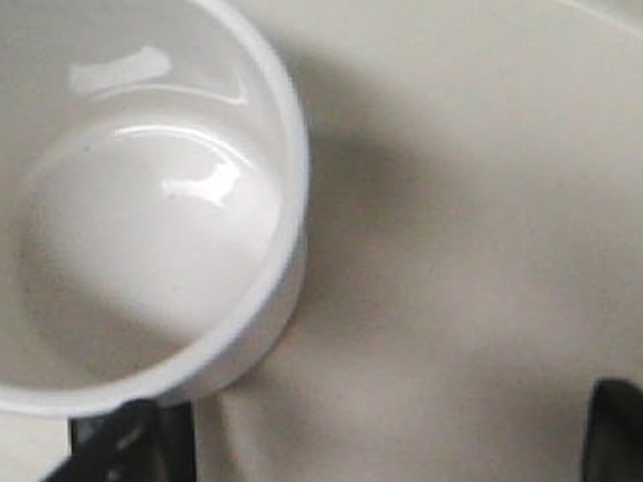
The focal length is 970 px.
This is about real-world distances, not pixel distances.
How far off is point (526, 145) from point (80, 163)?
13.1 centimetres

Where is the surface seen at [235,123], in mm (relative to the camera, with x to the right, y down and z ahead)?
(-24, -33, 277)

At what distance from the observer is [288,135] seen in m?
0.198

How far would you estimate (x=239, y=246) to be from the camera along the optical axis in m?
0.277

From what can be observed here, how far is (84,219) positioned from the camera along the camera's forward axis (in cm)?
28.1

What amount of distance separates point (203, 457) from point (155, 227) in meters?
0.065

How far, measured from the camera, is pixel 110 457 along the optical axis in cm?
9.8

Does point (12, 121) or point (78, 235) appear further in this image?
point (78, 235)

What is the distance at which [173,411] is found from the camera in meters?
0.243

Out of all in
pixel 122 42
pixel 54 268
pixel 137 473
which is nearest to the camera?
pixel 137 473

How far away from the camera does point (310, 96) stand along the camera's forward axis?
0.292 meters

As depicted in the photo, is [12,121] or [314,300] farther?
[314,300]

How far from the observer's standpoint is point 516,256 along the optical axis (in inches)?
11.06

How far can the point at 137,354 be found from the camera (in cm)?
27.0

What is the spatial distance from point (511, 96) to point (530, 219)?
38 millimetres

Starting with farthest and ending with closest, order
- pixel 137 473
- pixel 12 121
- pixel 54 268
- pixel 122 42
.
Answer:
1. pixel 54 268
2. pixel 12 121
3. pixel 122 42
4. pixel 137 473

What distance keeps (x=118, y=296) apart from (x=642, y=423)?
19.5cm

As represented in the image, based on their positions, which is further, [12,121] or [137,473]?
[12,121]

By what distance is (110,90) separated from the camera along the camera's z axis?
26.6cm

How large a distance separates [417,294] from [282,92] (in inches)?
3.81

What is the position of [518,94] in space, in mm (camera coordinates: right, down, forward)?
(60, -44, 291)

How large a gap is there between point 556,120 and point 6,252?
16.2 cm

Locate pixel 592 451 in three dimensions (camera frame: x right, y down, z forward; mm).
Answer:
(30, 23, 109)
